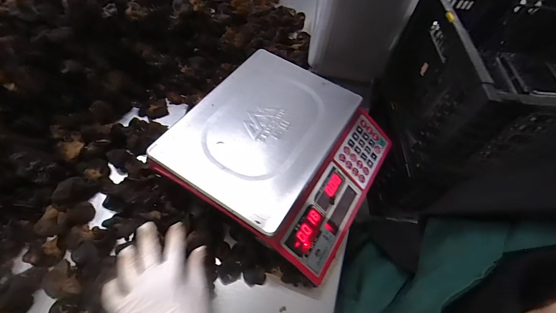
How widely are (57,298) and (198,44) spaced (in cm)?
53.0

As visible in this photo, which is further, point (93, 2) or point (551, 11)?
point (551, 11)

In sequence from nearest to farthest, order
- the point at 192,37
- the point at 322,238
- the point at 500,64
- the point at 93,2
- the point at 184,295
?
the point at 184,295 → the point at 322,238 → the point at 93,2 → the point at 192,37 → the point at 500,64

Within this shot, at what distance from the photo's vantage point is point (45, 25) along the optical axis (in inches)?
18.06

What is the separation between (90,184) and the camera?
457 millimetres

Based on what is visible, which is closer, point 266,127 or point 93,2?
point 266,127

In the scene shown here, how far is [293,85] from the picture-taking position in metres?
0.492

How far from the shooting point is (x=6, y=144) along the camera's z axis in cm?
42.3

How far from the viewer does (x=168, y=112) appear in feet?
1.872

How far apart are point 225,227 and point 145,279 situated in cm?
16.5

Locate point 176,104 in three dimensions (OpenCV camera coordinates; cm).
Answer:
(-21.8, -11.1, 58.7)

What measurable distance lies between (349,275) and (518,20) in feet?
2.412

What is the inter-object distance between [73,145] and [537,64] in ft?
3.588

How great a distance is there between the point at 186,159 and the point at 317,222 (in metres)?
0.213

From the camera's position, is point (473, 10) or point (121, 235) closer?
point (121, 235)

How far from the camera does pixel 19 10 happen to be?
433 mm

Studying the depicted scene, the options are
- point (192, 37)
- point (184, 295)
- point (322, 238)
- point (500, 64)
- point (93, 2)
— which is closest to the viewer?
point (184, 295)

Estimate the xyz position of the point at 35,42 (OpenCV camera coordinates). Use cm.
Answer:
(-39.5, -18.6, 44.8)

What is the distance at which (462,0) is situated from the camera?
63.0 cm

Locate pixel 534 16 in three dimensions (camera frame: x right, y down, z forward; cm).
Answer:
(62.0, -33.7, 66.3)

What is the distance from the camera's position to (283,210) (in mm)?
363

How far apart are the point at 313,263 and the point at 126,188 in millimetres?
318

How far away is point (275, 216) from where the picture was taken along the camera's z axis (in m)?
0.357
